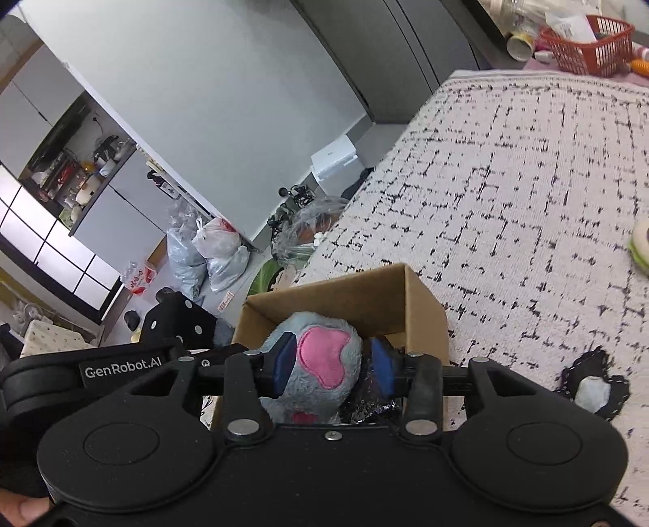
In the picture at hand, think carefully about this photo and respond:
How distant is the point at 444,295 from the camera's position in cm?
25.6

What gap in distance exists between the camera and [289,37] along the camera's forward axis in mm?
1047

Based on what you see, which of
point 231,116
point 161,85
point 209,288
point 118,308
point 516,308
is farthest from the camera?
point 118,308

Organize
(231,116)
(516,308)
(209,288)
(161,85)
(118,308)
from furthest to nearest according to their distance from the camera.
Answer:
(118,308)
(209,288)
(231,116)
(161,85)
(516,308)

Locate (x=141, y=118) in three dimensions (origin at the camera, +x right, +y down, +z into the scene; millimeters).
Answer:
(-695, -536, 837)

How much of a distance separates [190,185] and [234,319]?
0.556 meters

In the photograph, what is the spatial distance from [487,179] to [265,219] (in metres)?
1.112

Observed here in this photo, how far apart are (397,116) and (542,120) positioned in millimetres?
1190

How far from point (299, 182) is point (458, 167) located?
1.080m

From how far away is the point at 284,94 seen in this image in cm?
114.8

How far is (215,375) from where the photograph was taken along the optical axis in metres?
0.086

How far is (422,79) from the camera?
1.040 meters

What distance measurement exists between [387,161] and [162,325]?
3.301ft

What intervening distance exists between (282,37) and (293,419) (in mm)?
1398

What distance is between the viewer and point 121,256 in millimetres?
1897

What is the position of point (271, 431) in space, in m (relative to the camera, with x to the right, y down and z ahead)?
(-0.013, 0.035, 0.056)

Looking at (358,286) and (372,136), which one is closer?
(358,286)

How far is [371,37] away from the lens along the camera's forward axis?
0.987m

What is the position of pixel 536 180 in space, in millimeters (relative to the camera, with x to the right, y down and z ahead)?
(212, -90, 255)

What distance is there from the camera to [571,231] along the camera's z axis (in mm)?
209

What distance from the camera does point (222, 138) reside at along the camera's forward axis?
1.059 metres

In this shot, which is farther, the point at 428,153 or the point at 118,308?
the point at 118,308

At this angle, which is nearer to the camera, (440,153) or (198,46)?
(440,153)
